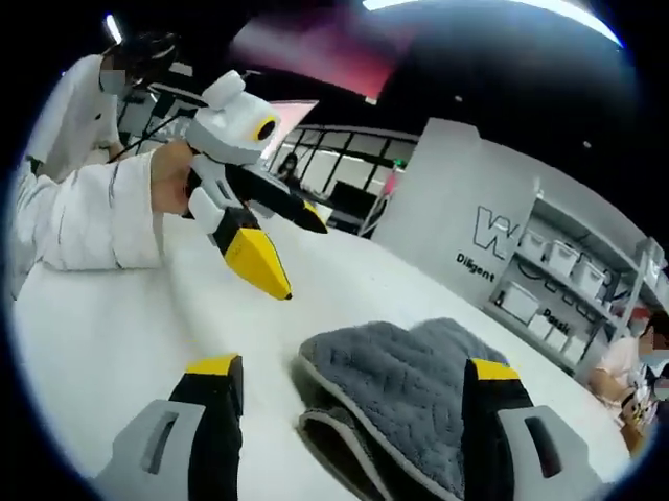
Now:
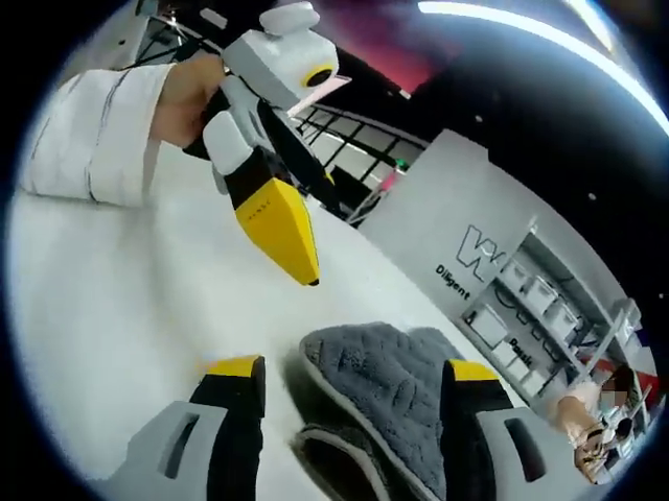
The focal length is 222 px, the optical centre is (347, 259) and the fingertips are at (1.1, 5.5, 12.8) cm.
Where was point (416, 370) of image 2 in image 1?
[410, 358]
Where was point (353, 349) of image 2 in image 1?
[343, 346]
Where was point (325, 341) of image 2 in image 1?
[318, 343]
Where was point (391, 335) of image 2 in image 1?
[385, 331]
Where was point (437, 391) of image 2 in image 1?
[436, 375]
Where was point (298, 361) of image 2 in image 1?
[298, 360]
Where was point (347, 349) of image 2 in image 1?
[336, 347]
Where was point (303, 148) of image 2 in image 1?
[278, 188]
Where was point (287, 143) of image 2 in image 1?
[263, 189]
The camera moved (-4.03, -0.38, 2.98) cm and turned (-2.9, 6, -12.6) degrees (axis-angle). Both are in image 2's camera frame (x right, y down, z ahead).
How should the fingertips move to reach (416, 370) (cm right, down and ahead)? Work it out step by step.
In image 1: (410, 358)
Lens distortion: too large to triangulate
Depth ≈ 16.8 cm
Right of the camera ≈ 6.0 cm
Down from the camera ≈ 9.5 cm
From the fingertips = (right, down, depth) - fingertips = (6.0, 9.5, 16.8) - (1.1, 5.5, 12.8) = (4.9, 4.0, 4.0) cm
Between the fingers? no
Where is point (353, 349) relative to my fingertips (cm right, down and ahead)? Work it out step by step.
In image 1: (343, 346)
Lens distortion: small
Corrected for the turn = (343, 346) rotated by (2.9, -6, 12.6) degrees = (302, 329)
Parallax in x = 302 - 353 = -51 px
Pixels from centre = 302 - 347 = -45 px
Depth = (focal length · move right - pixels from centre · move ahead) / parallax = (222 · (-4.03) - (-45) · 2.98) / (-51) = (-894.66 - (-134.1)) / (-51) = -760.56 / (-51) = 14.9 cm
Right of the camera ≈ 0.4 cm
Down from the camera ≈ 6.4 cm
From the fingertips = (right, down, depth) - fingertips = (0.4, 6.4, 14.9) - (1.1, 5.5, 12.8) = (-0.7, 0.9, 2.1) cm
Between the fingers? no
